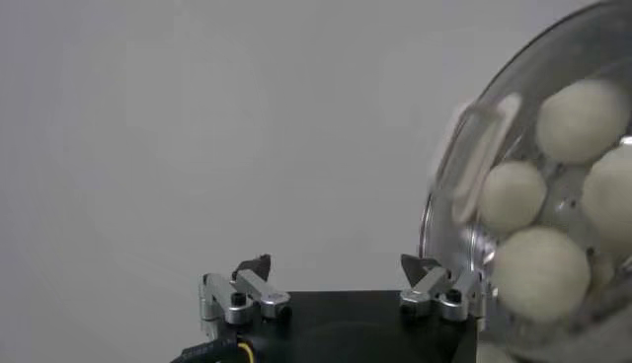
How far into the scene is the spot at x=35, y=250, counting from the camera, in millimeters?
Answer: about 604 mm
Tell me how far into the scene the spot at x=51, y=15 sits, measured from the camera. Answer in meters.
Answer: about 0.577 m
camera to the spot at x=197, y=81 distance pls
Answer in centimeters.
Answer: about 58.3 cm
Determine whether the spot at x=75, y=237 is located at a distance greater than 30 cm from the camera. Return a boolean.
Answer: true
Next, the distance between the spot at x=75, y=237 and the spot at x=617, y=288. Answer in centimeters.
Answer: about 77.0 cm
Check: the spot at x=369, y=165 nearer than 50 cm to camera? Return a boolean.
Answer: false
